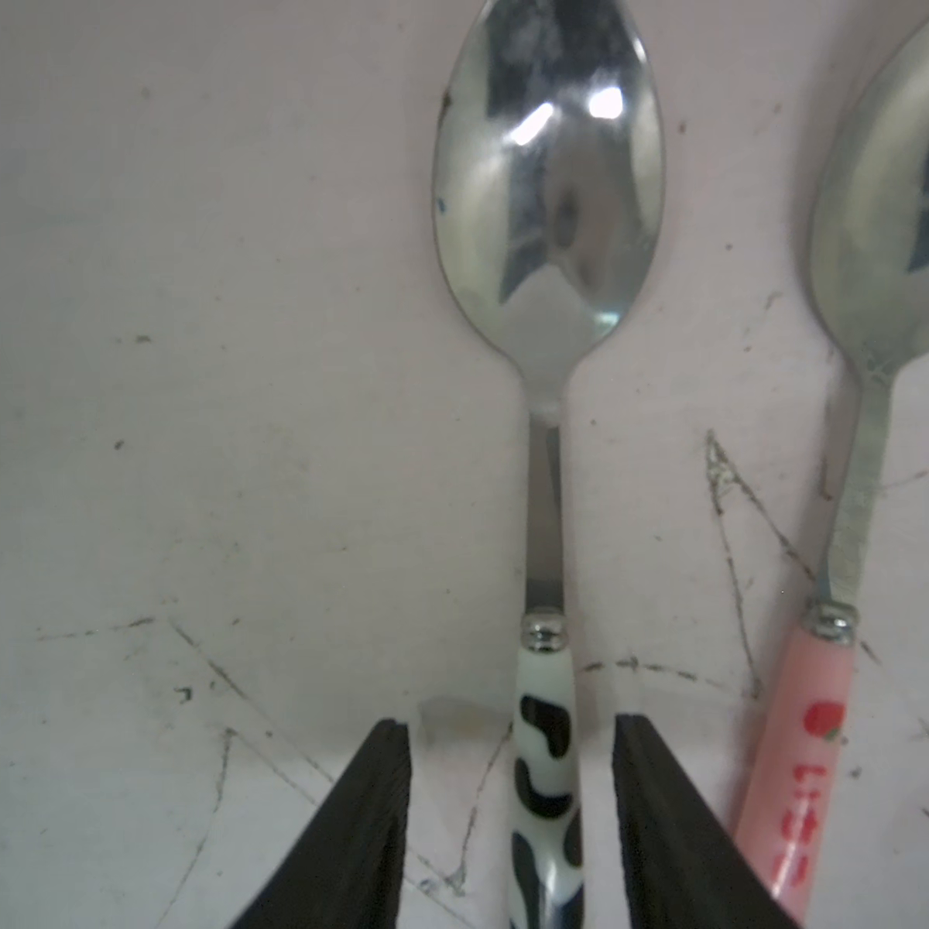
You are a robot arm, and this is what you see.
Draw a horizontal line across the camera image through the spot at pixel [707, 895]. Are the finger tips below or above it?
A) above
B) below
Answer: A
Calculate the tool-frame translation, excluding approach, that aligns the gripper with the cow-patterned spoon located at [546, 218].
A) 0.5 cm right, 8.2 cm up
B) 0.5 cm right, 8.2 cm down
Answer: A
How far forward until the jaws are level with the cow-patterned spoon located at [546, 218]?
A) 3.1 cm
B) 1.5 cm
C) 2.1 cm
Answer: A
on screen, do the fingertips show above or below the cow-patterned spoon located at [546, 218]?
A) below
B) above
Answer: A
